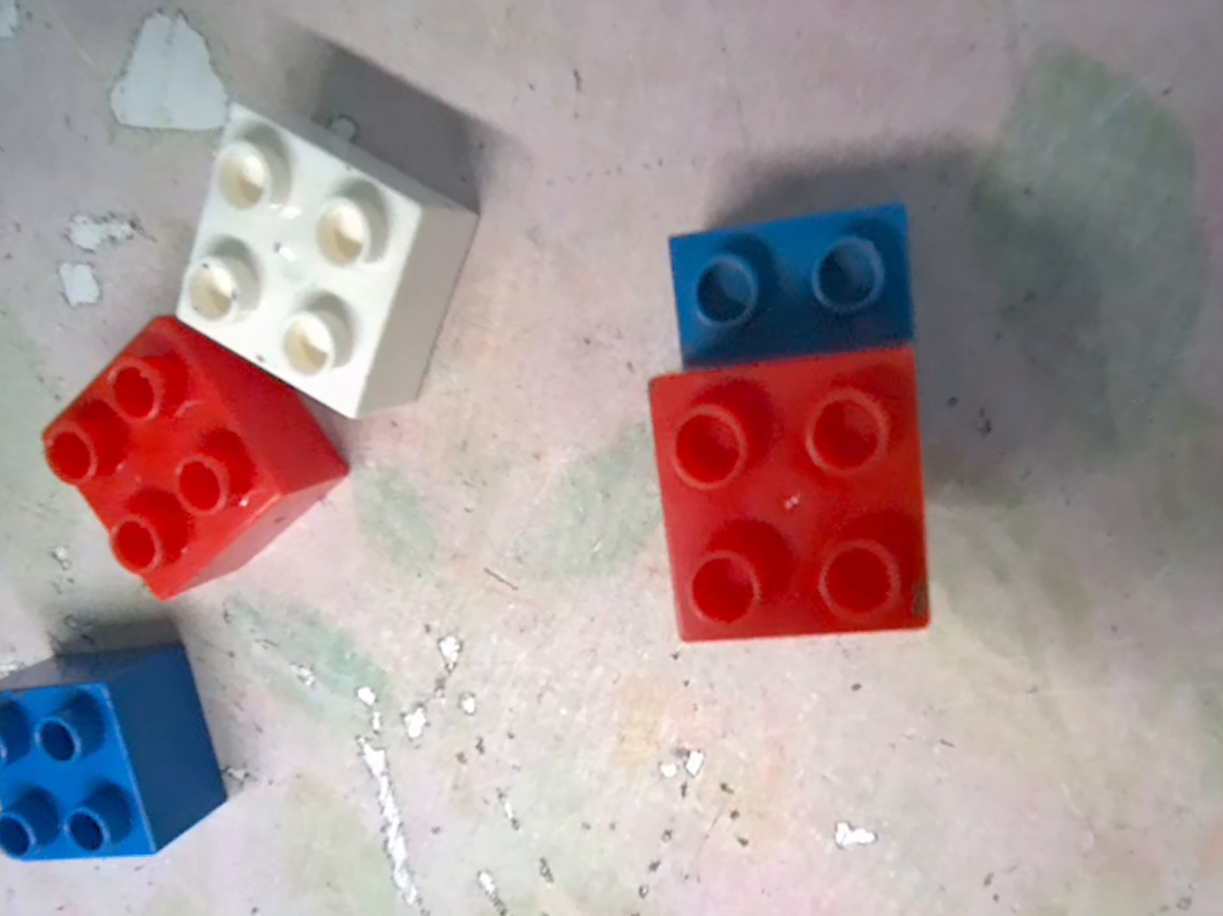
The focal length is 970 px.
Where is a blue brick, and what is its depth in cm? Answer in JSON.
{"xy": [88, 748], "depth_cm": 17.0}
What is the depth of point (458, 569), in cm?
17.2
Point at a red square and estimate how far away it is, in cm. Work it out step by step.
Pixel: (786, 443)
Edge pixels: (779, 361), (808, 635)
Size in pixels = √((808 − 779)² + (635 − 361)²) = 276 px
Physical size ≈ 3.2 cm
Depth = focal length × physical size / size in pixels = 970 × 3.2 / 276 = 11.2 cm
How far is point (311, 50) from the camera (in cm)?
15.7
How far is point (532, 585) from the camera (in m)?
0.170
